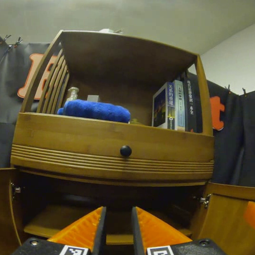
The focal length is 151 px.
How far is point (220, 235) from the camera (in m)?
0.250
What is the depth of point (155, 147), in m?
0.348
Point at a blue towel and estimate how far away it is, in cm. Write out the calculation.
Location: (96, 110)
Edges: (63, 106), (130, 114)
Size in pixels = √((130 - 63)² + (114 - 106)²) = 67 px
Real size ≈ 17.3 cm
Distance from the camera = focal length · real size / size in pixels = 151 · 17.3 / 67 = 39.0 cm
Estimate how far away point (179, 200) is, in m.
0.482
